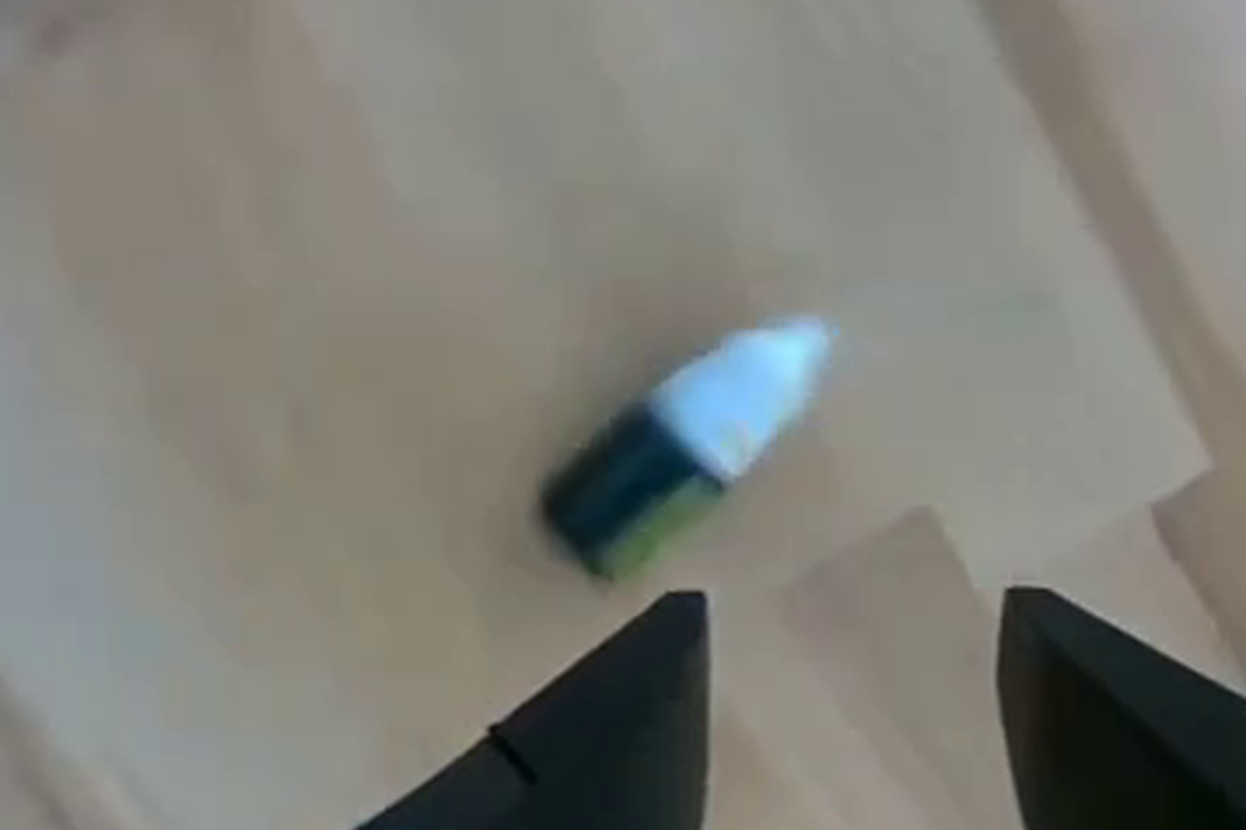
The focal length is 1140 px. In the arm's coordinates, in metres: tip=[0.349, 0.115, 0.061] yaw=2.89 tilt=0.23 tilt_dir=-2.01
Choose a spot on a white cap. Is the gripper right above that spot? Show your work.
White cap: at (743, 390)
Spot straight below the gripper: (820, 512)
Offset right in the picture ≈ -0.013 m
Offset up in the picture ≈ 0.021 m
Picture right, in the arm's axes = (cos(yaw), sin(yaw)) = (cos(2.89), sin(2.89)) = (-0.969, 0.249)
Picture up, in the arm's axes = (-sin(yaw), cos(yaw)) = (-0.249, -0.969)
Move = offset right * picture right + offset up * picture up = -0.013 * (-0.969, 0.249) + 0.021 * (-0.249, -0.969) = (0.007, -0.024) m
Goal = tip + move = (0.349, 0.115) + (0.007, -0.024) = (0.356, 0.091) m
Length of the move = sqrt(0.007^2 + (-0.024)^2) = 0.025 m
Lined up (within 0.02 m)? 0.025 >= 0.02, so no
